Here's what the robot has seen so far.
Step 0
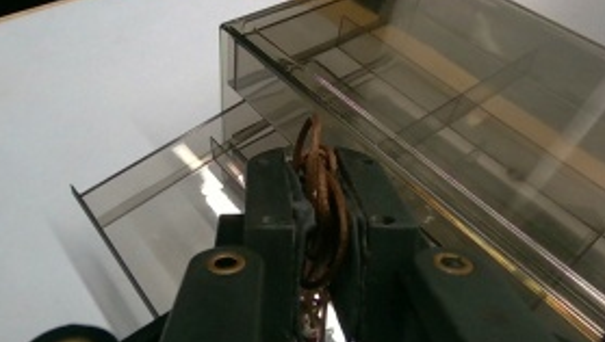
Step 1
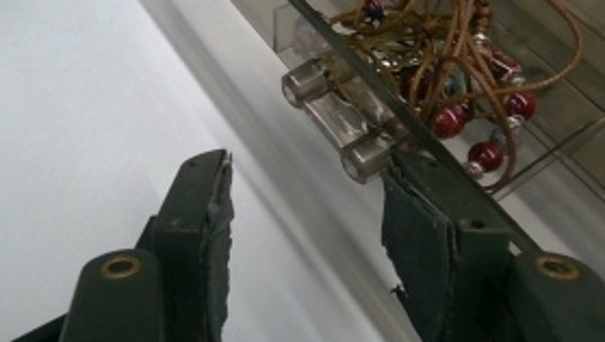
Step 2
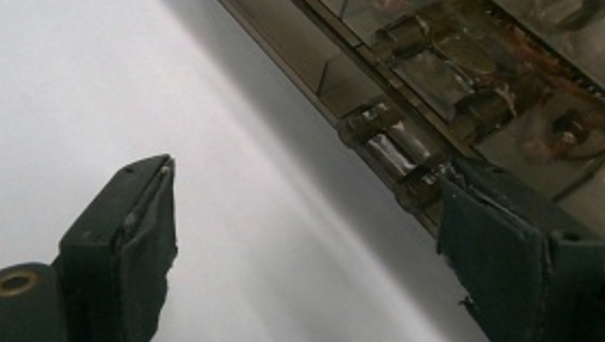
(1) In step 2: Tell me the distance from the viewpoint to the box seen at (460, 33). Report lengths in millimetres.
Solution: The depth is 107 millimetres.
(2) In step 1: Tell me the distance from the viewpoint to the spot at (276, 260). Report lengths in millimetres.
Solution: 144 millimetres, roughly.
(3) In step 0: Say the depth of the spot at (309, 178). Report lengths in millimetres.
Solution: Its depth is about 96 millimetres.
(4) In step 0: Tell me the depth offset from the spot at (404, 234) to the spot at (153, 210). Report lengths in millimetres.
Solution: Around 178 millimetres deeper.
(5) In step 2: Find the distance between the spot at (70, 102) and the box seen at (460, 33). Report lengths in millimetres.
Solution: About 124 millimetres.
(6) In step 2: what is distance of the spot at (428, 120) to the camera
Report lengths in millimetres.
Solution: 128 millimetres from the camera.
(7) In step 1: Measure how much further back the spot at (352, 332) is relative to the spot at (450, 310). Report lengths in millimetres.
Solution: It's 60 millimetres deeper.
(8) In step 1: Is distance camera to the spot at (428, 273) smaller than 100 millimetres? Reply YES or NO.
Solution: YES
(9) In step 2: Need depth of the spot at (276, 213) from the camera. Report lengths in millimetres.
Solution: Approximately 146 millimetres.
